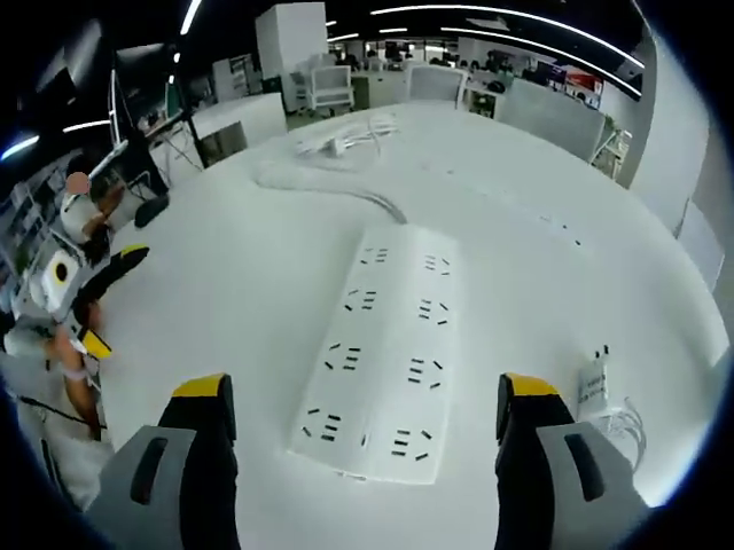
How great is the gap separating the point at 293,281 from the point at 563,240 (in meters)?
0.33

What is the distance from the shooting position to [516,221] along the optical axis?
10.24 inches

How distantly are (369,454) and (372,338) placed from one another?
0.237 ft

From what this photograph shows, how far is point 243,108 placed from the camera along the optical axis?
1.40 meters

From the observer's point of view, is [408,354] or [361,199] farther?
[361,199]

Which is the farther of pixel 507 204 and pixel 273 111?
pixel 273 111

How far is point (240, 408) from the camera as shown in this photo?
14.3cm

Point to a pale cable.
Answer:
(383,202)

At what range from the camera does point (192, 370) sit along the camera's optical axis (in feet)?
0.53

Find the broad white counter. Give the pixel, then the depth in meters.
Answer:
[229, 275], 0.228 meters

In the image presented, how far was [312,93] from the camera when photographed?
2.18m

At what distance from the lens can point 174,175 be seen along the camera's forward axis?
1.26m

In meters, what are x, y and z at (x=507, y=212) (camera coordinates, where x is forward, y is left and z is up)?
(0.273, -0.186, 0.082)

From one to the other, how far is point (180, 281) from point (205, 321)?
0.09 m

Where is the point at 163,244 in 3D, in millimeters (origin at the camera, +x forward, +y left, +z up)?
(281, 318, 47)

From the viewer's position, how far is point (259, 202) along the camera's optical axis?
0.32 meters

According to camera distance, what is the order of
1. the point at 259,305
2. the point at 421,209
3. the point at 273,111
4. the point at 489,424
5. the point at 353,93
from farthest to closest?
1. the point at 353,93
2. the point at 273,111
3. the point at 421,209
4. the point at 259,305
5. the point at 489,424

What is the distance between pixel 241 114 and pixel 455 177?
75.76 inches

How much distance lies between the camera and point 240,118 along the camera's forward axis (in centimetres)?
144.1
